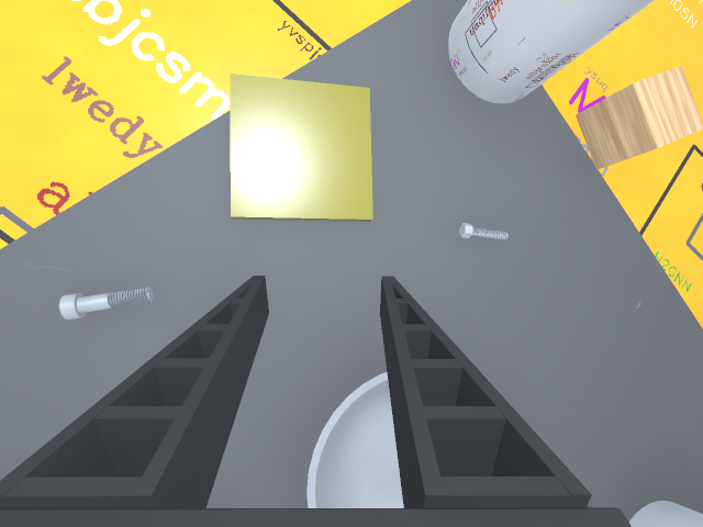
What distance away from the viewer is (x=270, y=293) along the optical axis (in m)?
0.16

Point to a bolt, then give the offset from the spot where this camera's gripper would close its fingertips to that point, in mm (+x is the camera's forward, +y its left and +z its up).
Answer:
(101, 302), offset (-12, 82, -2)

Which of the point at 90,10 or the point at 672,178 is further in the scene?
the point at 672,178

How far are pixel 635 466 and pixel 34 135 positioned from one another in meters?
0.32

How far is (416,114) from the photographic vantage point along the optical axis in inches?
7.00

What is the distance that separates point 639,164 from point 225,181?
8.87 inches

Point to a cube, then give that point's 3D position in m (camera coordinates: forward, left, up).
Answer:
(640,118), at (0.170, -0.135, 0.068)

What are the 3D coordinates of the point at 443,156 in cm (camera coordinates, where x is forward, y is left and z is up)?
(17.9, -4.5, 5.3)

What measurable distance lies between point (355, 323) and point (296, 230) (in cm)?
5.0

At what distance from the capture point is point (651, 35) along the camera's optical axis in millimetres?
215

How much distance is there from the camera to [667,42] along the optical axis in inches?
8.56

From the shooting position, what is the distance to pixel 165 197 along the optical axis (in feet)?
0.49

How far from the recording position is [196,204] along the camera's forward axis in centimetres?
15.3

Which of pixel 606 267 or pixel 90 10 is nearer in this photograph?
pixel 90 10

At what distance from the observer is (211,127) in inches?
6.14

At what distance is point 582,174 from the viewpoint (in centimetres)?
19.7

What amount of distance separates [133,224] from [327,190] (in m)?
0.08

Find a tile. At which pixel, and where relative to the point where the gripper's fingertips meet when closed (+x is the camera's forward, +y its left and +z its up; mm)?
[300,150], offset (10, 11, 62)

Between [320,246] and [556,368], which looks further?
[556,368]

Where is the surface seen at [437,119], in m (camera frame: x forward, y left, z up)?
(0.180, -0.043, 0.072)
